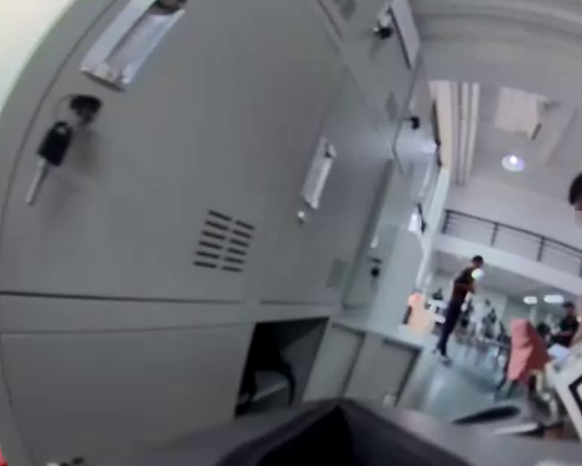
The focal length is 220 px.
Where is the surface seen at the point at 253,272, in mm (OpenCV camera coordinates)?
(-51, 50, 294)

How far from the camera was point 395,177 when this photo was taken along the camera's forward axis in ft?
1.934

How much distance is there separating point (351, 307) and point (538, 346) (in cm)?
215.5

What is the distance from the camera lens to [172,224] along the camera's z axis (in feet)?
0.685

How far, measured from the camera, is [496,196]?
4.379 m

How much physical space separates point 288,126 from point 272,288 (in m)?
0.224

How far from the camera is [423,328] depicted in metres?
3.783

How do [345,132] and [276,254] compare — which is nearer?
[276,254]

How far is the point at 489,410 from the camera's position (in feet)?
0.401

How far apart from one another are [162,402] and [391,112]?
710mm

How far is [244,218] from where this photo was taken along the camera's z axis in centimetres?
27.1

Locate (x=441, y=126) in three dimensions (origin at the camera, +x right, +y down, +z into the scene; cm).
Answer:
(298.1, -240.7, 398.7)

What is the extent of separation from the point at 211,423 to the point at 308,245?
32.6 cm

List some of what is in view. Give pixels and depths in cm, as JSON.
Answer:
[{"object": "lockers", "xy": [158, 193], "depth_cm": 19.4}]

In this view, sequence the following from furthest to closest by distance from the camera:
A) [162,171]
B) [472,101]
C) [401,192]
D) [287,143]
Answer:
[472,101], [401,192], [287,143], [162,171]

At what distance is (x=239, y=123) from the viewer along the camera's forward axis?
0.789 ft

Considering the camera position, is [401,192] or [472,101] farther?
[472,101]

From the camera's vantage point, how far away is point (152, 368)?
0.198 m
